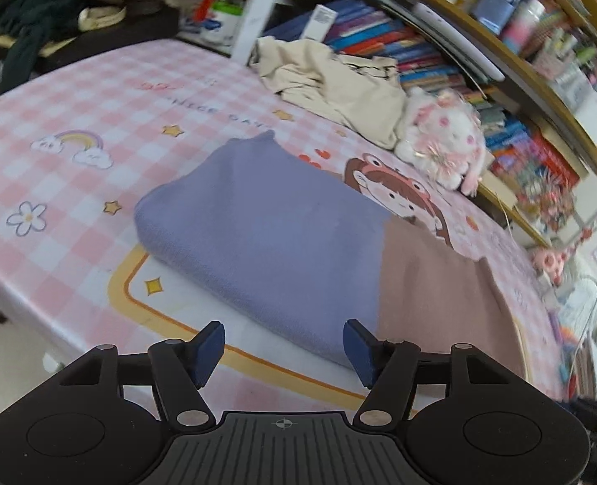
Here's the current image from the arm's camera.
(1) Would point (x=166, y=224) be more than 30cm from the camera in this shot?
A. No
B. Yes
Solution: A.
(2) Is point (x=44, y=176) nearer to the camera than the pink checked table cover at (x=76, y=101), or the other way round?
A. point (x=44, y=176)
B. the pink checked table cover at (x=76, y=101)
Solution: A.
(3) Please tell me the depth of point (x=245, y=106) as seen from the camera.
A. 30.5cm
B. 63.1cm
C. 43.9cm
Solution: C.
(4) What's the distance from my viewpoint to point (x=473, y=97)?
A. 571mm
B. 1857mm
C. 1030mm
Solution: A.
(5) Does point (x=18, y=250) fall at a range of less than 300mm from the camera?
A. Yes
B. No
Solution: A.
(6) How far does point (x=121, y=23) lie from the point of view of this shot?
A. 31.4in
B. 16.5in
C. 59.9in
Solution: B.
